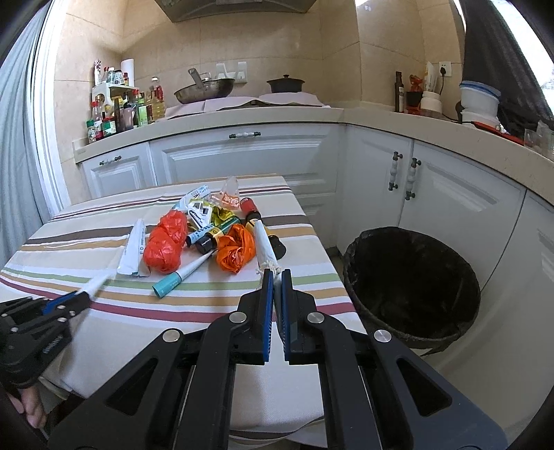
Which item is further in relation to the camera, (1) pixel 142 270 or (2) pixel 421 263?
(2) pixel 421 263

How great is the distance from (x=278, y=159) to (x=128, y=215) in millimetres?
612

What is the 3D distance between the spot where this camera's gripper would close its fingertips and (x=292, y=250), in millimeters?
127

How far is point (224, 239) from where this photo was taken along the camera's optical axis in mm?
228

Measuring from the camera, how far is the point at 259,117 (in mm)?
721

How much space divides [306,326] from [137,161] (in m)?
0.91

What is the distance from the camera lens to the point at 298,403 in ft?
0.35

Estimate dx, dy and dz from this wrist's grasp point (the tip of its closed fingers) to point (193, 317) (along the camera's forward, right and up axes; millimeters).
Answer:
(41, -78, -50)

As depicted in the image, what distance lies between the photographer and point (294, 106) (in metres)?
0.72

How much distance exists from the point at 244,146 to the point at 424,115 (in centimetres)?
82.1

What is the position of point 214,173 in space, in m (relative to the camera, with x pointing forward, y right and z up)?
(0.814, -0.254, 0.198)

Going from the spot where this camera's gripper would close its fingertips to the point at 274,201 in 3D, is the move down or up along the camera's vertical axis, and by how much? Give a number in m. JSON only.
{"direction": "up", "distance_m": 0.075}

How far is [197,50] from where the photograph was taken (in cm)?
92.6

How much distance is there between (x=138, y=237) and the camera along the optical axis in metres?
0.25

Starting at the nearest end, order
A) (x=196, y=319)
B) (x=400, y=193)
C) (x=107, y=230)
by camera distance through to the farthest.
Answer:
1. (x=196, y=319)
2. (x=107, y=230)
3. (x=400, y=193)

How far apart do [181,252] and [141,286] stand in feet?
0.24

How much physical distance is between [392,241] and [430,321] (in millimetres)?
207

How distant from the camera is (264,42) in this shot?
973mm

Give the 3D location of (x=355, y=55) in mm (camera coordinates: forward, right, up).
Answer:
(728, 367, 789)

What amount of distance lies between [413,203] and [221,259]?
0.53 meters

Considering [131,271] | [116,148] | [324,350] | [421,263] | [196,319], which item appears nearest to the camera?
[324,350]

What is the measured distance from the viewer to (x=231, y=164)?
0.81 metres

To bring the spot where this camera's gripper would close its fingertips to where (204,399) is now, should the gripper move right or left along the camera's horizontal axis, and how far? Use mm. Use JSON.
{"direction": "left", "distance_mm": 21}

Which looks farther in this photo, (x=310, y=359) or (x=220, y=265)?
(x=220, y=265)

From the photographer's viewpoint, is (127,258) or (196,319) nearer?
(196,319)

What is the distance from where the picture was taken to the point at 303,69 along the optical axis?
1103 mm

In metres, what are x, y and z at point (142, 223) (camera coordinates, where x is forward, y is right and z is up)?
(0.275, -0.205, -0.001)
